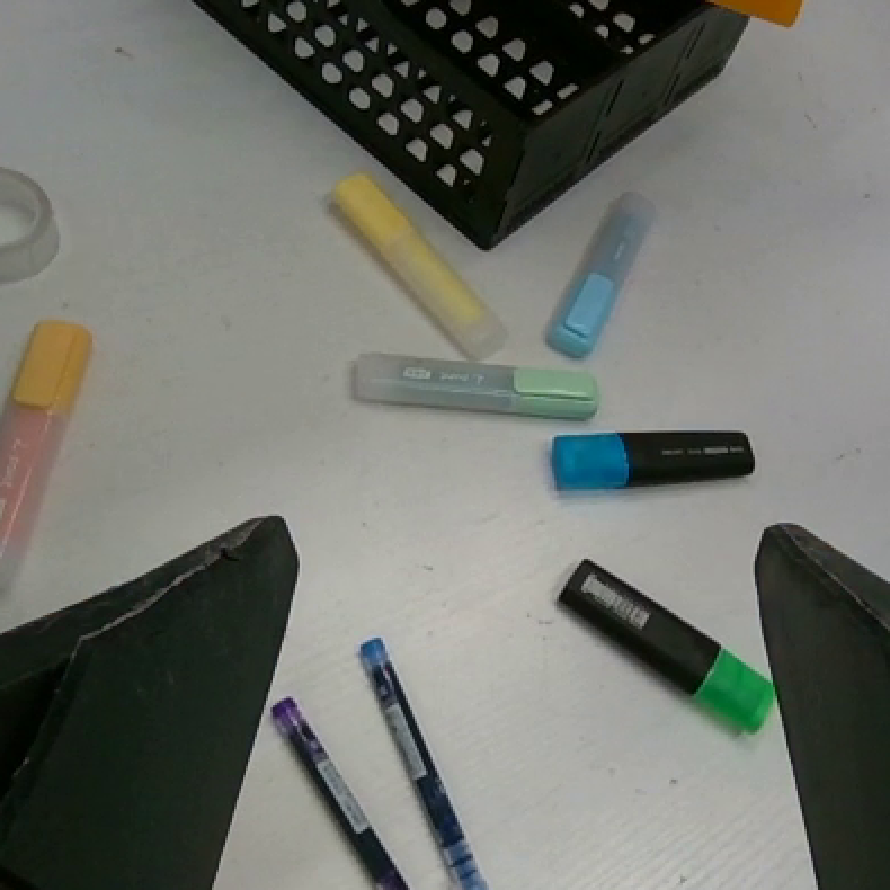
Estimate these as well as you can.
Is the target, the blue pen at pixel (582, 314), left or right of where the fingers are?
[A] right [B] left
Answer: [A]
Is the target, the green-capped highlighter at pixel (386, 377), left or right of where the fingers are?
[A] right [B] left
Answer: [B]
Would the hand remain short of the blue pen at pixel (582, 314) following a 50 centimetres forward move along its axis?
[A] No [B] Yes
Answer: [A]
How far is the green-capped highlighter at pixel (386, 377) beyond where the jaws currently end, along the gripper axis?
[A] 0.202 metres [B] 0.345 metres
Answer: [A]
